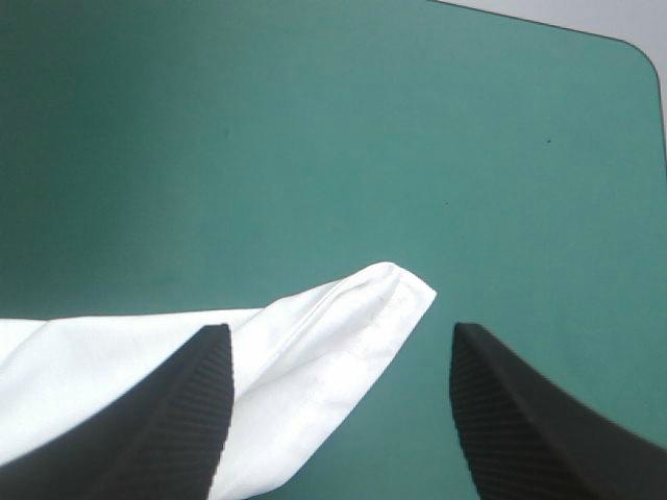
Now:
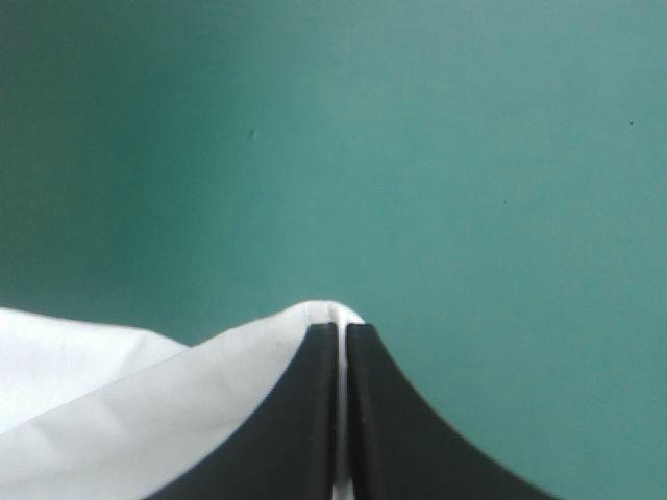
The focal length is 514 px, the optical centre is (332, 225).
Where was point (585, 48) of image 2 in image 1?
[518, 74]
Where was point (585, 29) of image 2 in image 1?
[519, 58]
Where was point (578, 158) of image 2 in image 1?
[511, 170]
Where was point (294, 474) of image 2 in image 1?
on the gripper
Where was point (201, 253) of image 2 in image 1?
[183, 243]
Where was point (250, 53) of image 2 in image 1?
[226, 56]
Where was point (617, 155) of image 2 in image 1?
[542, 169]
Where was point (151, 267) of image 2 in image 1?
[135, 255]
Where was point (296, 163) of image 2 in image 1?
[271, 162]
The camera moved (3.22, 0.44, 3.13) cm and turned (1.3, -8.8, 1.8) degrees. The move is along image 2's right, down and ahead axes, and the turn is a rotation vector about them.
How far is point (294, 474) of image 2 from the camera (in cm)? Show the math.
Match in image 1: it moves with the camera, so can't triangulate
Estimated depth ≈ 6.4 cm
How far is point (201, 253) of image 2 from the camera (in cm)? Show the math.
Match in image 1: (183, 243)
Lens distortion: small
Without the rotation = (183, 243) rotated by (-1.3, 8.8, -1.8) degrees = (266, 257)
Shift in x = 266 - 201 = 65 px
Pixels from centre = 266 - 332 = -66 px
Depth = (focal length · move right - pixels from centre · move ahead) / shift = (514 · 3.22 - (-66) · 3.13) / 65 = (1655.08 - (-206.58)) / 65 = 1861.66 / 65 = 28.6 cm
